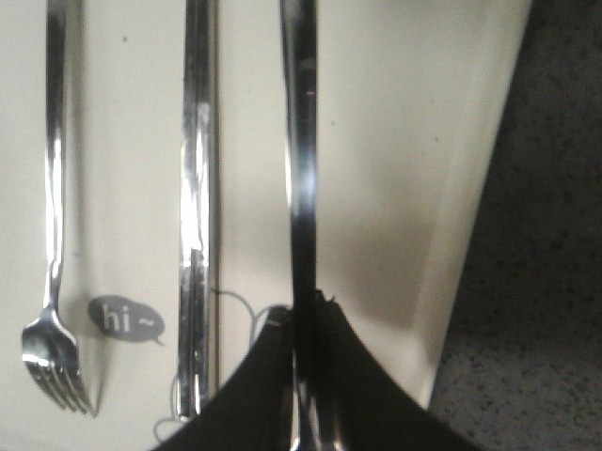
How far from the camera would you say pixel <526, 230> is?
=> Approximately 142 millimetres
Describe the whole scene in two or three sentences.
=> A pale, cream-coloured container with a printed speech bubble sits on a dark speckled surface. A metal fork and slim metal rods lie in it, and another long shiny piece is in the foreground. Blurry dark gripper fingers reach in from the bottom of the view.
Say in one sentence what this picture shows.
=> A close view of shiny metal utensils, including a fork, in and above a pale tray-like container, with dark gripper fingers at the bottom edge.
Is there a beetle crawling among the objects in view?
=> No, there is no beetle in view.
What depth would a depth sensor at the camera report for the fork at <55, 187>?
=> Approximately 174 millimetres
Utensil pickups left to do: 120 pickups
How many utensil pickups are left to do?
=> 120 pickups
